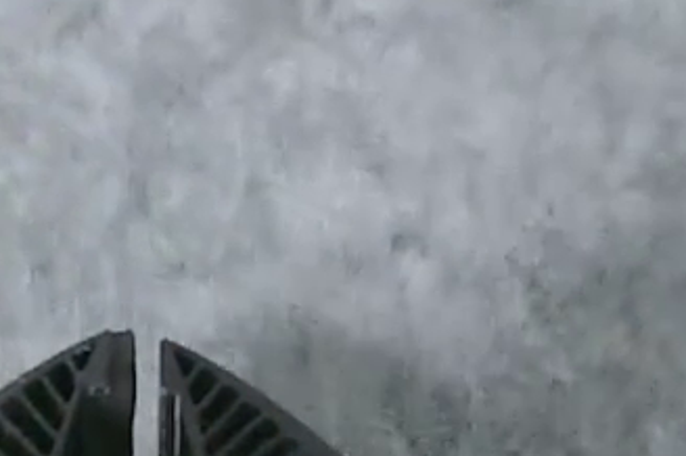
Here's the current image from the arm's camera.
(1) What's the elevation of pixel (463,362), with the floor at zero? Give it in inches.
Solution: 0.0in
